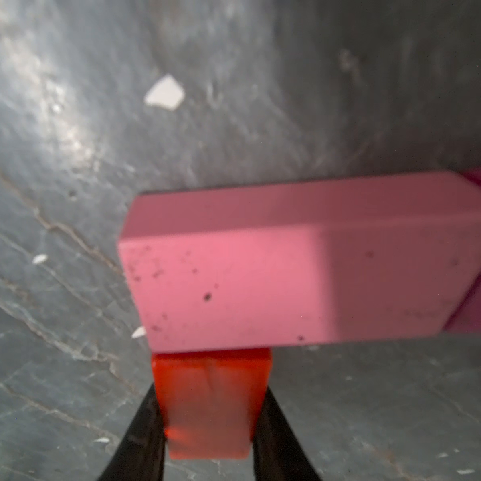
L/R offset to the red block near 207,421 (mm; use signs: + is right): -2
